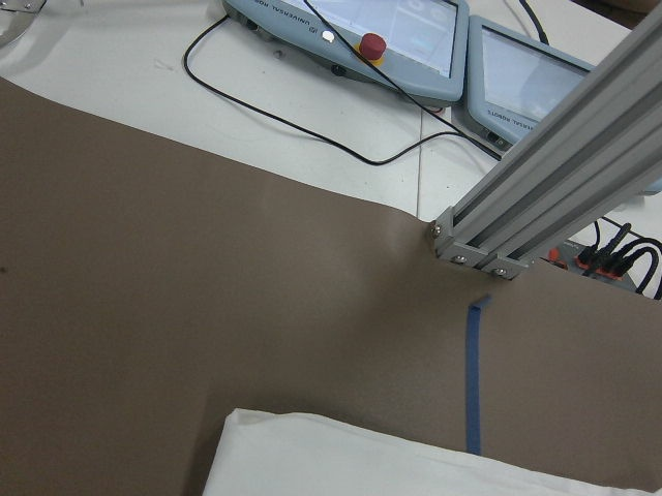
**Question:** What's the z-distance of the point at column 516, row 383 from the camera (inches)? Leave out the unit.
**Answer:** 12.6

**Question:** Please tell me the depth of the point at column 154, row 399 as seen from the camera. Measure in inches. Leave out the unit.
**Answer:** 9.5

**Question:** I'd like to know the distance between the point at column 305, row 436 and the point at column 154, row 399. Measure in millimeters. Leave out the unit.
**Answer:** 80

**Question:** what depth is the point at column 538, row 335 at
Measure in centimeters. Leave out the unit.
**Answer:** 34.5

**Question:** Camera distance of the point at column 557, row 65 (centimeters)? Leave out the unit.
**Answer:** 69.3

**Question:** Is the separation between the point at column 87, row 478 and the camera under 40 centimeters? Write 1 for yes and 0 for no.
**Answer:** 1

